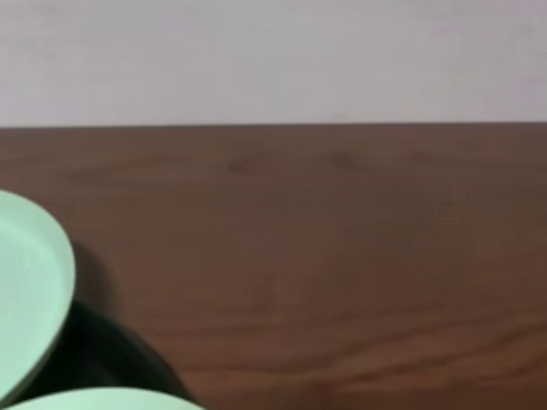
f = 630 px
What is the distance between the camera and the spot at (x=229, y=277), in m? 0.403 m
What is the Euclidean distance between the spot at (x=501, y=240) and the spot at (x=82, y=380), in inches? 11.6 in
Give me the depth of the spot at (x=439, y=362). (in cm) 33.8 cm
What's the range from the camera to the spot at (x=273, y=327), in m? 0.363 m
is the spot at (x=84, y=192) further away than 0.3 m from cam yes
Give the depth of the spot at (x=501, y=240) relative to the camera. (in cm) 44.3 cm
